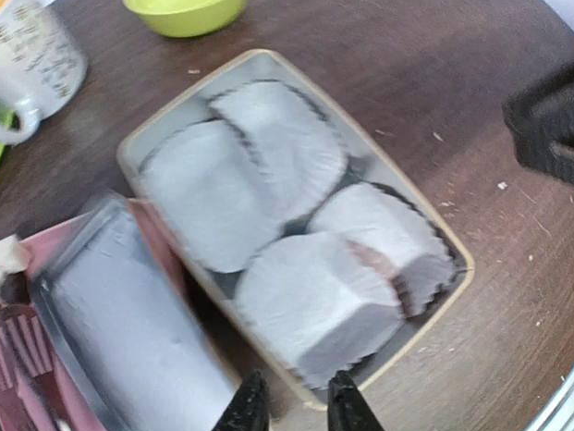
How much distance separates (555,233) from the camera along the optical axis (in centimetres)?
20.2

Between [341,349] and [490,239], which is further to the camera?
[490,239]

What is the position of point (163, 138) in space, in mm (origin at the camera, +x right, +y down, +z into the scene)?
(-83, -52, 193)

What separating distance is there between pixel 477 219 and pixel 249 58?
19.9 cm

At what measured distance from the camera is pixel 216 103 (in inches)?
7.79

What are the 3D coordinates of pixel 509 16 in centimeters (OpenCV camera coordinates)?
(27.7, -25.3, 26.6)

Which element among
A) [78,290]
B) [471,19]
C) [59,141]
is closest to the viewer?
[78,290]

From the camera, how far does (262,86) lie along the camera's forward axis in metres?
0.21

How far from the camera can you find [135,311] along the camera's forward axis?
0.19 metres

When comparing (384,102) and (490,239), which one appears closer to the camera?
(490,239)

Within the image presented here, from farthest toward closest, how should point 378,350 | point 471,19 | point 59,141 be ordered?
point 471,19 > point 59,141 > point 378,350

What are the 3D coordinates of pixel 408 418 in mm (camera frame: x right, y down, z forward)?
(83, 140, 172)

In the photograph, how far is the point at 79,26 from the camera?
26.1cm

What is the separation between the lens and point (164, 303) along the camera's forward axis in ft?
0.62

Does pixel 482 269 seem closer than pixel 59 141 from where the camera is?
Yes

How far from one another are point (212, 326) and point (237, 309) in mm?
22

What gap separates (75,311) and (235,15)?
273 millimetres

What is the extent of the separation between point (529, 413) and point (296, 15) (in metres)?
0.41

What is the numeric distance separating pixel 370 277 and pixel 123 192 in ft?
0.60

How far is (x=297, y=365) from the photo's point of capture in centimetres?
18.0

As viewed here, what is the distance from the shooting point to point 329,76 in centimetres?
23.3

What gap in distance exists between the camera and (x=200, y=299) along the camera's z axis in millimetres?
193

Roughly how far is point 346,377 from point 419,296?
11.1 cm
